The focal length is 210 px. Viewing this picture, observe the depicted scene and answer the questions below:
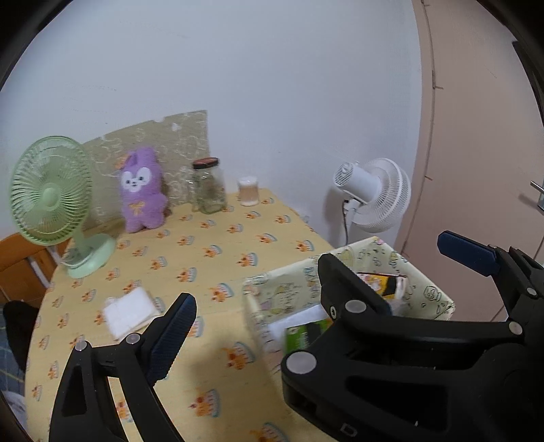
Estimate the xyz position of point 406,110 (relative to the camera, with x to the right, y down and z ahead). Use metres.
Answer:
(0.680, -0.652, 0.765)

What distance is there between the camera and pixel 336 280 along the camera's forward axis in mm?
88

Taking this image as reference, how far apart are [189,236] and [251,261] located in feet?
0.583

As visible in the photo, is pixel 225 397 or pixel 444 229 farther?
pixel 444 229

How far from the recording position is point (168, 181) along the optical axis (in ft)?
1.846

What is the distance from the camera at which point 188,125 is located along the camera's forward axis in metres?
0.503

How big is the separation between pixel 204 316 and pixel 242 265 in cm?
12.4

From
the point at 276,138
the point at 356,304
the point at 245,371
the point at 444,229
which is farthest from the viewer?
the point at 444,229

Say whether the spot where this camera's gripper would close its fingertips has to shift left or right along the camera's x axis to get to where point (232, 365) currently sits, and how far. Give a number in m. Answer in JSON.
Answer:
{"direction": "left", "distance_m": 0.051}

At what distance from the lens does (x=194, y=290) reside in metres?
0.328

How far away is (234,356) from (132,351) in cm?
20.3

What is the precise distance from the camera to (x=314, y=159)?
0.730 m

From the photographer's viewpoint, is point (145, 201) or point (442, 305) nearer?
point (442, 305)

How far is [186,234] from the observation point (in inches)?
18.49

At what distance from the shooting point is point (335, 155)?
0.757 meters

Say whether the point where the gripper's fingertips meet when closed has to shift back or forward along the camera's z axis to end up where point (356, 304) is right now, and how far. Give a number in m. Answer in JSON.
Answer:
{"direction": "back", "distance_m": 0.064}

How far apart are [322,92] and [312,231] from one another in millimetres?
521

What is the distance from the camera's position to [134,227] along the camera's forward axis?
475 millimetres

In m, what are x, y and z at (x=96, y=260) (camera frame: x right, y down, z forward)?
(-0.426, 0.056, 0.367)

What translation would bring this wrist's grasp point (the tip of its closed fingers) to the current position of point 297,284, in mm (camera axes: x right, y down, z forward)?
(27, 19, 107)

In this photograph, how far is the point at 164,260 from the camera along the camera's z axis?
39.1 cm

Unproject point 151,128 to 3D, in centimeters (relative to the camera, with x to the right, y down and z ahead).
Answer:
(-34.6, -31.0, 45.9)

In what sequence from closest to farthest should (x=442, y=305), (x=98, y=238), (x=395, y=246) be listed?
1. (x=442, y=305)
2. (x=98, y=238)
3. (x=395, y=246)

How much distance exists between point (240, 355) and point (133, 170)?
0.512m

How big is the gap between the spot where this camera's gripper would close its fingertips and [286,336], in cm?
11.3

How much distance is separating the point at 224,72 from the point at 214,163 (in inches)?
11.49

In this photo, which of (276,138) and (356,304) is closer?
(356,304)
